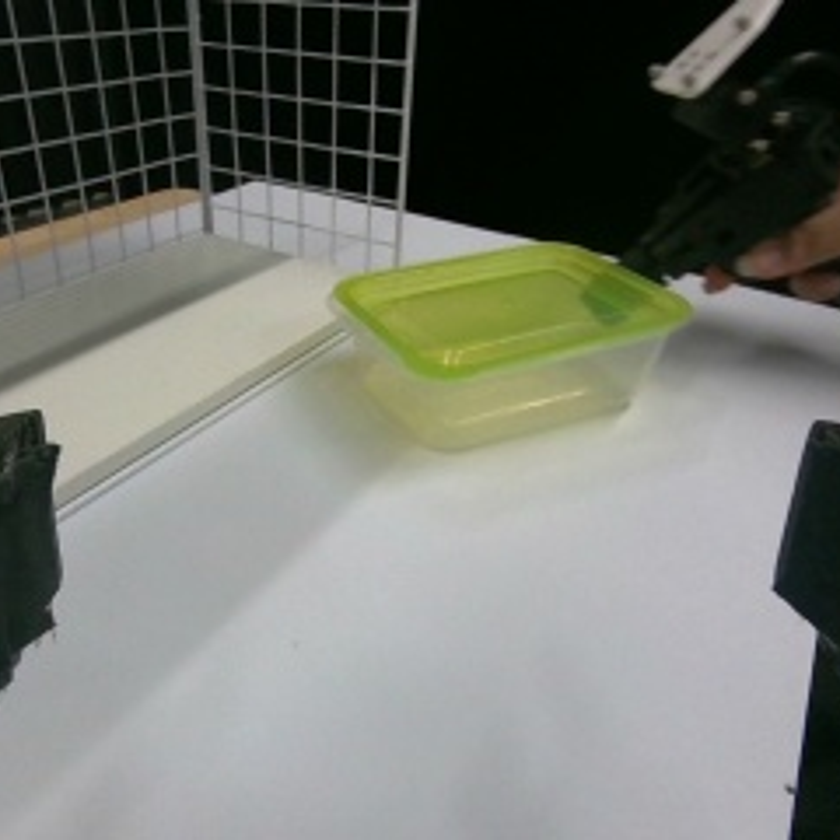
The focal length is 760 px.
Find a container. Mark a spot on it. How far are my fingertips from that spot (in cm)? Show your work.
Where the fingertips would meet: at (415, 463), depth ≈ 11.2 cm
Container: at (509, 341), depth ≈ 32.7 cm
Ahead = object depth - fingertip depth = 32.7 - 11.2 = 21.5 cm
Right of the fingertips ≈ 6.1 cm
Down from the fingertips ≈ -4.0 cm
Straight-line distance = √(ahead² + right² + down²) = √(21.5² + 6.1² + (-4.0)²) = 22.7 cm
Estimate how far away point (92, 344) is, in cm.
38.5
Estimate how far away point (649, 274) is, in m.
0.401
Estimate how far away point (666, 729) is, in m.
0.219
